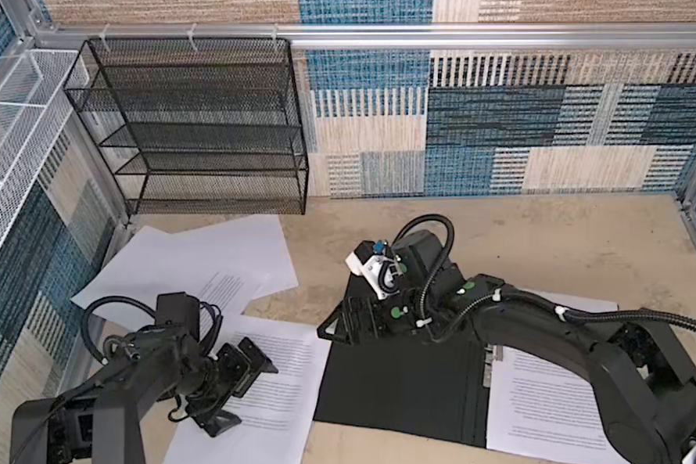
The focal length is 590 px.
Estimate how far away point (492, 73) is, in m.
1.058
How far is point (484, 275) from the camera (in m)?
0.755
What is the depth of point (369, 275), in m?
0.863
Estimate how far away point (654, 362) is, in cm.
59.6
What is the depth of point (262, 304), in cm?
107.4
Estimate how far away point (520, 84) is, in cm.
107.6
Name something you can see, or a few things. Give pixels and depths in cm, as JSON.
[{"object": "black wire mesh shelf", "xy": [181, 126], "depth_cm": 112.1}]
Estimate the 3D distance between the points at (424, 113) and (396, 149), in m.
0.102
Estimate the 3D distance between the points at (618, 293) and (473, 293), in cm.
48.9
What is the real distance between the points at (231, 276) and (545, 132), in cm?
66.2
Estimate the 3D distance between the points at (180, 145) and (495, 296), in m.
0.764
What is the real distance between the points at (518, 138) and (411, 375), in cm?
51.8
